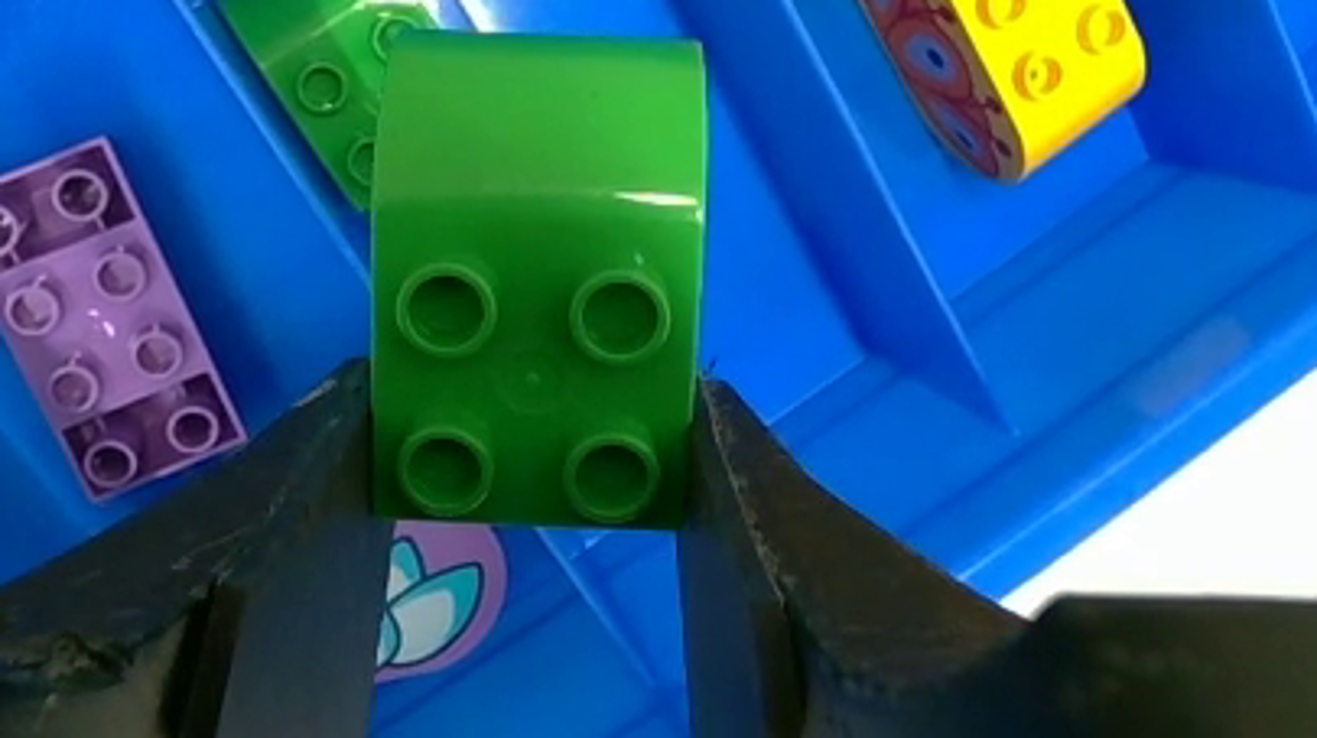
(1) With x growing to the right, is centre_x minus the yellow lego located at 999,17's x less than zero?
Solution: yes
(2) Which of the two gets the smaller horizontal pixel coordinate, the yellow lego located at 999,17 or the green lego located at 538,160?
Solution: the green lego
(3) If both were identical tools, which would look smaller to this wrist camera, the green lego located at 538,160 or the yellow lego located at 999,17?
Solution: the yellow lego
